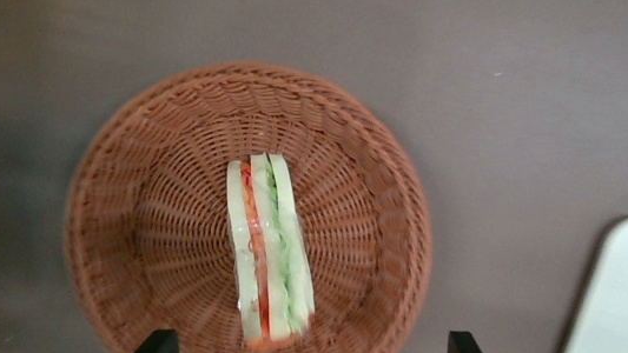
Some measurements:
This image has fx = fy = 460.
| the sandwich at pixel (x=272, y=273) width (real) (cm) | 4.9 |
| distance the basket at pixel (x=150, y=253) to the sandwich at pixel (x=272, y=273) (cm) | 15.5 |
| distant one of the basket at pixel (x=150, y=253), the sandwich at pixel (x=272, y=273) | basket |
| the sandwich at pixel (x=272, y=273) real-world length (cm) | 14.9 |
